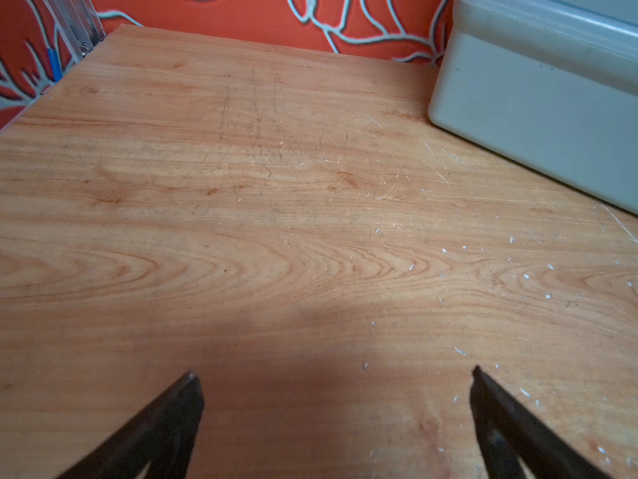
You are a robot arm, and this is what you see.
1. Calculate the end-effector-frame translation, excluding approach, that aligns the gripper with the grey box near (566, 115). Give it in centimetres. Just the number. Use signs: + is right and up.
(21.2, 6.7)
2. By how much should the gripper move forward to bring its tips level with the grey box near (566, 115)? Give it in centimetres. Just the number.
19.9
